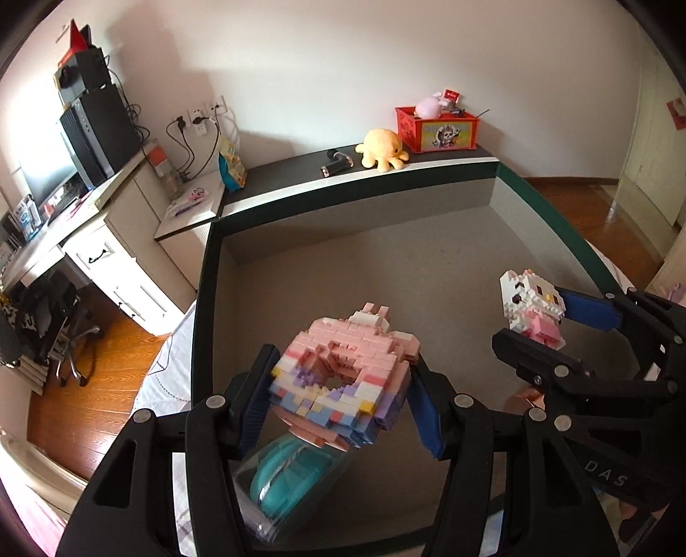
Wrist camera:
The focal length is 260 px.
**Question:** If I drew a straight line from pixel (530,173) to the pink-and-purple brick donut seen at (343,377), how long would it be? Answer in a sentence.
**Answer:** The 3D distance between pixel (530,173) and the pink-and-purple brick donut seen at (343,377) comes to 1970 mm.

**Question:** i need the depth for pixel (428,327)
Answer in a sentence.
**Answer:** The depth of pixel (428,327) is 173 mm.

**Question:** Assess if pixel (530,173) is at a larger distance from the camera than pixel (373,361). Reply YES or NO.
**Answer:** YES.

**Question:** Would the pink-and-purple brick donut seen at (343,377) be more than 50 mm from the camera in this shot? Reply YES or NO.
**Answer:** YES.

